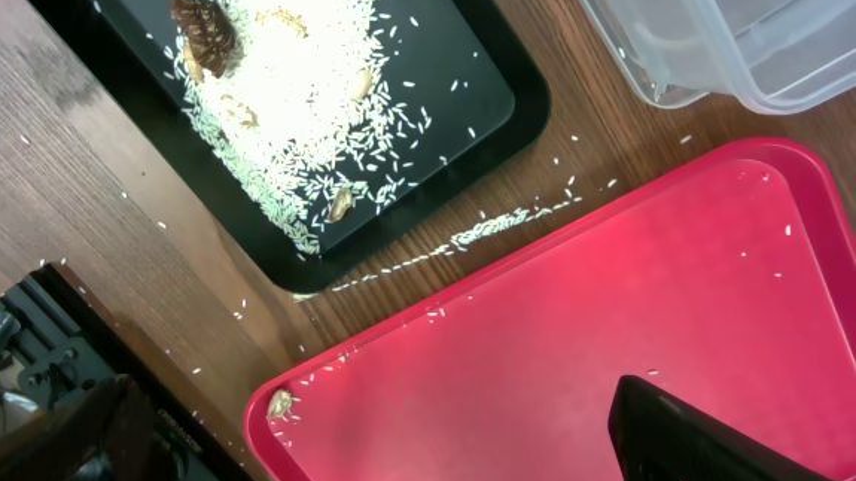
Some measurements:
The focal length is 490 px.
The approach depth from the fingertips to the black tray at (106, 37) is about 9.1 inches.
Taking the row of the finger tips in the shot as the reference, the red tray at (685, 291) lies above it.
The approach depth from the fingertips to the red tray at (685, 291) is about 7.6 inches.
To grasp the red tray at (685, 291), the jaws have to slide right.
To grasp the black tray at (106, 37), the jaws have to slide left.
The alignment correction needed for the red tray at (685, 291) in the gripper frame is 7.9 inches to the right and 4.0 inches down.
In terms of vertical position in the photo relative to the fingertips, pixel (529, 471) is further down.
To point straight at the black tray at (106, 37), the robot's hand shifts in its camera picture up.
